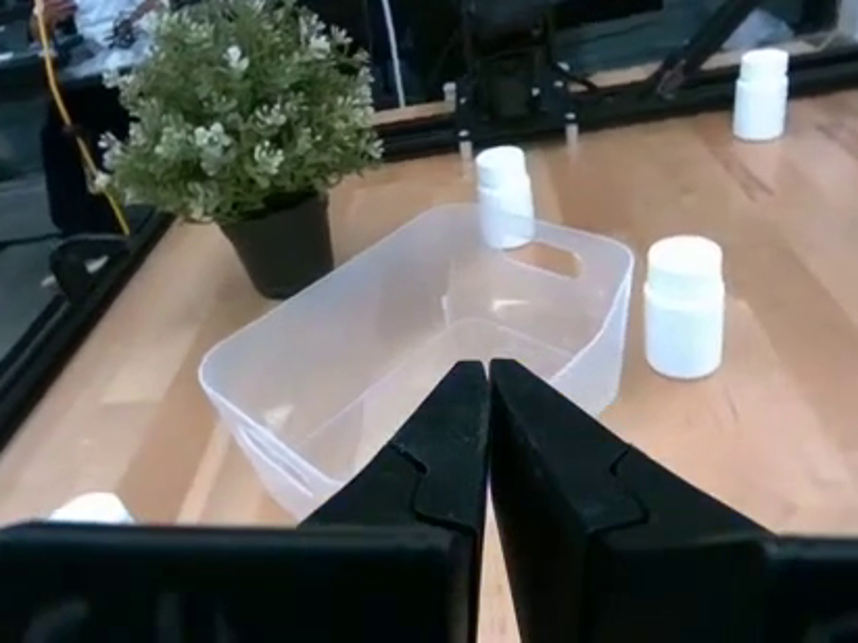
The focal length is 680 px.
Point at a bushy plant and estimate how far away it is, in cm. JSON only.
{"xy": [245, 109], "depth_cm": 41.5}
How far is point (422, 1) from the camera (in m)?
0.951
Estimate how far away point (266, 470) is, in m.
0.328
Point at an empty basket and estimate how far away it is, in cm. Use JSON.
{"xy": [358, 339], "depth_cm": 40.9}
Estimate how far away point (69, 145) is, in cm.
216.9
